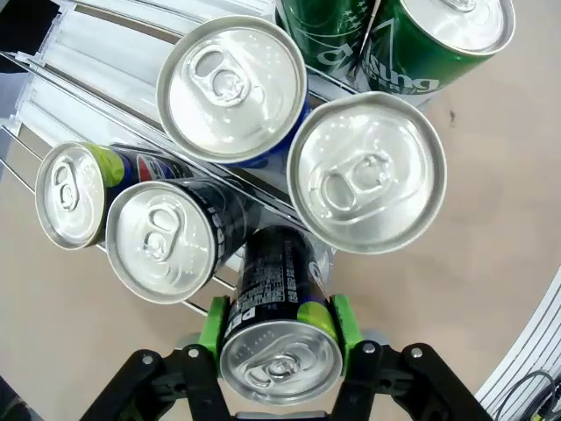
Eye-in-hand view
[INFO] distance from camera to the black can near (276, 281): 13.2 centimetres
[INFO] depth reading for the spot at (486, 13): 8.5 centimetres
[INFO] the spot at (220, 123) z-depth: 9.9 centimetres
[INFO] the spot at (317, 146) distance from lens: 9.5 centimetres
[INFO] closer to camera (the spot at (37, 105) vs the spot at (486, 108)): the spot at (486, 108)
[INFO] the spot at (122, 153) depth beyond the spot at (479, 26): 6.1 centimetres
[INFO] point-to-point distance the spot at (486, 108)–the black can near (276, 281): 22.7 centimetres
